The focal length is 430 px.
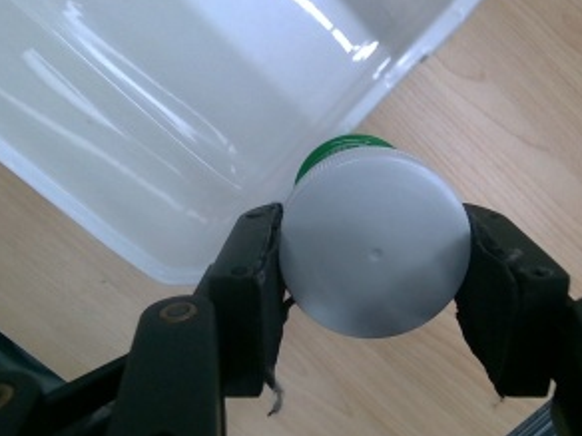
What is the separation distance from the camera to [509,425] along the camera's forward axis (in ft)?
1.040

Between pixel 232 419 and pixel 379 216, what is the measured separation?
28.8cm

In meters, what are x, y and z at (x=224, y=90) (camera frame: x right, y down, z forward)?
(-0.040, -0.078, 0.270)

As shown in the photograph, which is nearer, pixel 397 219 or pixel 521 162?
pixel 397 219

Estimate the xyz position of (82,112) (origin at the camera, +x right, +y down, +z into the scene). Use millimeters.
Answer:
(-125, -64, 274)

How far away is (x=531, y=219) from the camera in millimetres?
280

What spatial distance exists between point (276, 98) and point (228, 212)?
7.9 cm

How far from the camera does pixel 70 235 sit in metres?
0.299

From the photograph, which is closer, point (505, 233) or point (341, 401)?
point (505, 233)

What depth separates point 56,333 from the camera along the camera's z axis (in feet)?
1.034

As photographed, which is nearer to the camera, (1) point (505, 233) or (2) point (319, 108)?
(1) point (505, 233)

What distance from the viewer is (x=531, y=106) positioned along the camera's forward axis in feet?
0.862

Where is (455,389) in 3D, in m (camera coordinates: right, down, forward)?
(0.123, 0.128, 0.312)

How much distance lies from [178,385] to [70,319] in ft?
0.961

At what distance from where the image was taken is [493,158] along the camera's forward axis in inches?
10.69

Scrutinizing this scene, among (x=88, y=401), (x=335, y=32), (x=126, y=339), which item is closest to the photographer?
(x=88, y=401)

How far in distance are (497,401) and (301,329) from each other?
159mm

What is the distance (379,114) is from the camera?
0.269 metres

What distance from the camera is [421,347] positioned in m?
0.305

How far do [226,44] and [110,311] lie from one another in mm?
194

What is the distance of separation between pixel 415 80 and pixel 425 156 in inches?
1.89

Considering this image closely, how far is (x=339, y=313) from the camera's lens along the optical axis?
3.64 inches

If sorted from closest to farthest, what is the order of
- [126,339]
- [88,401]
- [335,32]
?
[88,401], [335,32], [126,339]
